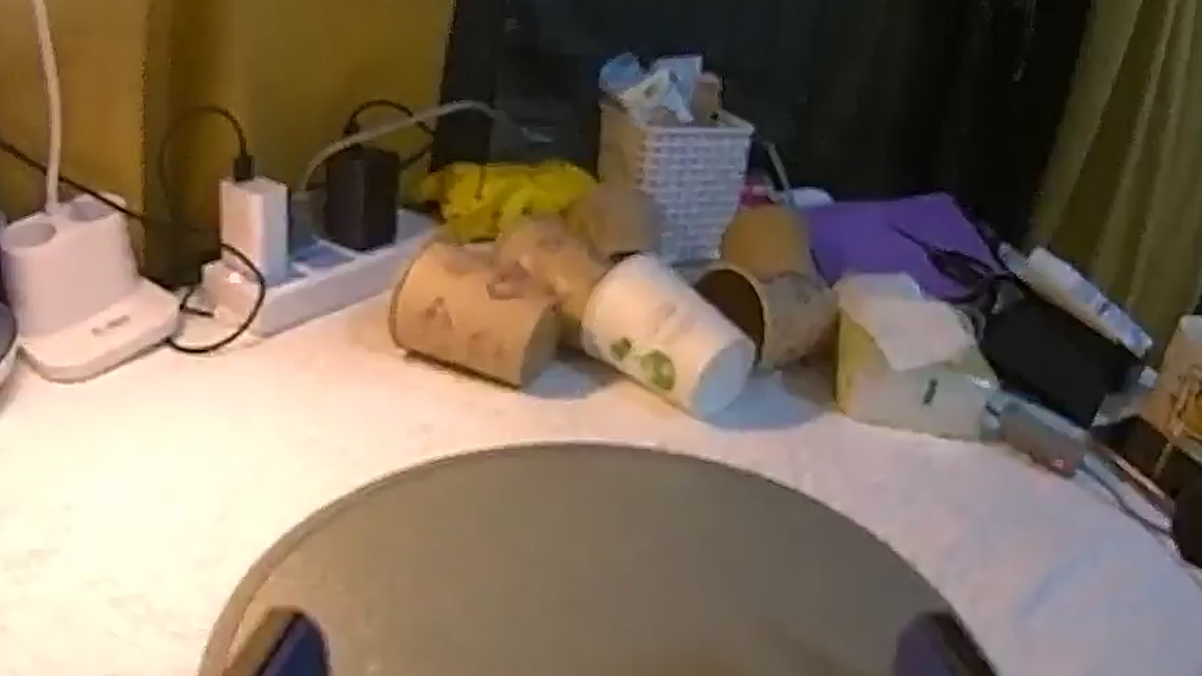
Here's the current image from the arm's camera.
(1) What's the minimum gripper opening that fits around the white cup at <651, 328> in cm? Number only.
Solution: 6.0
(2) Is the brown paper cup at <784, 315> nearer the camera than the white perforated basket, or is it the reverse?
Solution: brown paper cup
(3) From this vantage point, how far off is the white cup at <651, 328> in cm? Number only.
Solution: 47.2
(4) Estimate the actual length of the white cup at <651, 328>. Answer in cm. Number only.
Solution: 10.1
